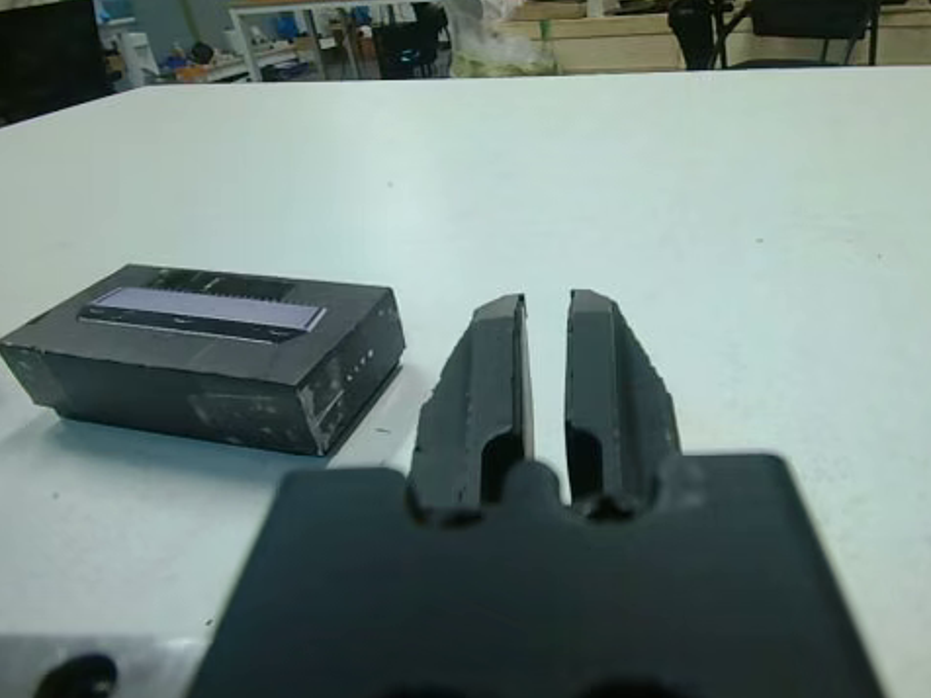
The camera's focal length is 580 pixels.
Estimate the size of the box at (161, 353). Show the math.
Physical span ≈ 12.5 cm
Endpoints: (3, 340), (392, 374)
Apparent span = √((392 - 3)² + (374 - 340)²) = 390 px
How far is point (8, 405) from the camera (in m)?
0.206
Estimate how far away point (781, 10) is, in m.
2.011
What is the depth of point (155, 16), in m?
3.860
